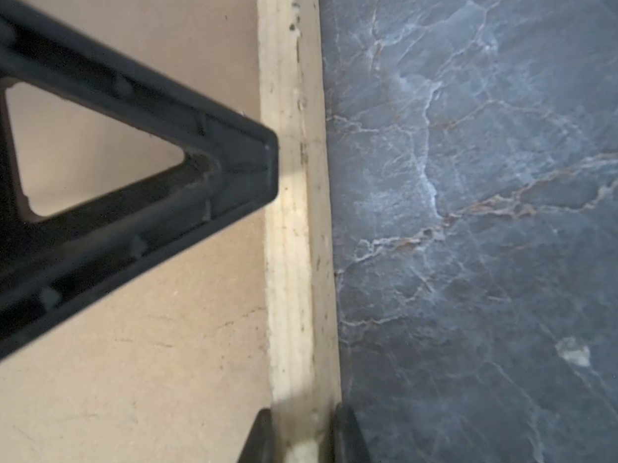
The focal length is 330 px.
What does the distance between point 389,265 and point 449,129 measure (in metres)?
0.041

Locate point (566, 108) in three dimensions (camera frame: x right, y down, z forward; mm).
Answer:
(67, -30, 90)

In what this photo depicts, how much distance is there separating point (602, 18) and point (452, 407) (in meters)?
0.103

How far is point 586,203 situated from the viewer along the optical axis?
85 mm

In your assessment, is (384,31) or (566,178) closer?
(566,178)

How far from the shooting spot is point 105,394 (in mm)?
129

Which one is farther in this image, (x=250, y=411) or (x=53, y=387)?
(x=53, y=387)

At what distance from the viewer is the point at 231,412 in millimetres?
107

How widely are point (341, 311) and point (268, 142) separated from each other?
0.181 feet

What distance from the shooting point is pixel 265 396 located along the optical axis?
0.338ft

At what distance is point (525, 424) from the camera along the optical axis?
8.4 cm

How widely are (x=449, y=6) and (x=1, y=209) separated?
5.57 inches

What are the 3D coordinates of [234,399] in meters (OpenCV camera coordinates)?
(-0.024, 0.051, 0.107)

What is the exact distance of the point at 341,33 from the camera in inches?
4.67

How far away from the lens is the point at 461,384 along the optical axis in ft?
0.297

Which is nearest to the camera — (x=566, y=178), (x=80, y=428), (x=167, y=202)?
(x=167, y=202)

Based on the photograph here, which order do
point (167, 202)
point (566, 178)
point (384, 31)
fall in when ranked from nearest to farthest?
point (167, 202) → point (566, 178) → point (384, 31)

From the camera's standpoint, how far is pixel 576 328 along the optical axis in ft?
0.271

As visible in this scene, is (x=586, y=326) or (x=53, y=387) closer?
(x=586, y=326)

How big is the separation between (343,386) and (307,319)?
28 mm

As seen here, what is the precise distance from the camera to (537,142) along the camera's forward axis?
9.1 centimetres

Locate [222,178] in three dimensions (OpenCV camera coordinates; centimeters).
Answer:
(-1.8, -1.0, 7.0)

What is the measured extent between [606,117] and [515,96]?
0.021 metres
